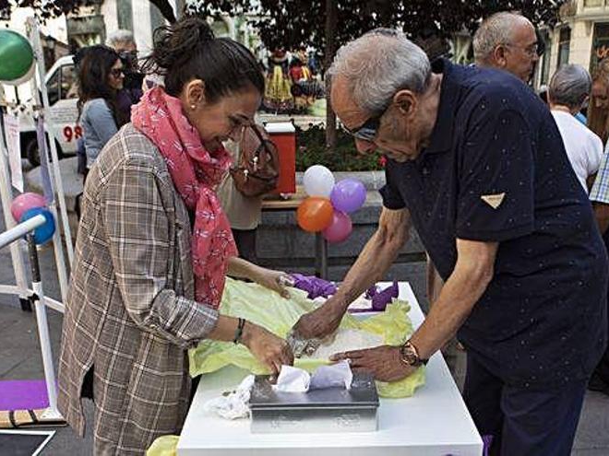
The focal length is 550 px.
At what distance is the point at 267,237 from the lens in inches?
158

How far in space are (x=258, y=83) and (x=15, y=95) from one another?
3545 millimetres

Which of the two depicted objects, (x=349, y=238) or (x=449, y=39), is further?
(x=449, y=39)

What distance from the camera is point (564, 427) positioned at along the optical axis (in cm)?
141

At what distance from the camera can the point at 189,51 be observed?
123 centimetres

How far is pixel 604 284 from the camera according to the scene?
1.35 meters

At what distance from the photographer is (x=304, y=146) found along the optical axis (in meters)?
6.03

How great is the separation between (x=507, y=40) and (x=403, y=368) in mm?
1818

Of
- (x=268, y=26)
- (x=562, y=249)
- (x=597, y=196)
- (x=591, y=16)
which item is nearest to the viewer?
(x=562, y=249)

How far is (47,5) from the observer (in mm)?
5958

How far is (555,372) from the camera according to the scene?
4.33 ft

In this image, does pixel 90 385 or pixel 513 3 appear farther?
pixel 513 3

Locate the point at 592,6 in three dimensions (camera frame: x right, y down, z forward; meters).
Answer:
(12.74, -9.78, 23.83)

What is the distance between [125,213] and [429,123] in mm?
687

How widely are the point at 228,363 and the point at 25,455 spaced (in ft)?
5.10

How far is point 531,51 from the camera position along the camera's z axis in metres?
2.52

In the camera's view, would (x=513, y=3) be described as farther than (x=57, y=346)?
Yes

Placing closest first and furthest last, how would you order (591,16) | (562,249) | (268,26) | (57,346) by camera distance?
(562,249), (57,346), (268,26), (591,16)

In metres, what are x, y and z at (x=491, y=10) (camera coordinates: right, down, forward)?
(1.92, -2.24, 5.59)

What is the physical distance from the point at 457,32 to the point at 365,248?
552 centimetres

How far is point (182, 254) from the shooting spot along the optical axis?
127 centimetres

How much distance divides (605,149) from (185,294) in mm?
2197

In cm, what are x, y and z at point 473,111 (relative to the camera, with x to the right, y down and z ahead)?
(36, -25, 115)
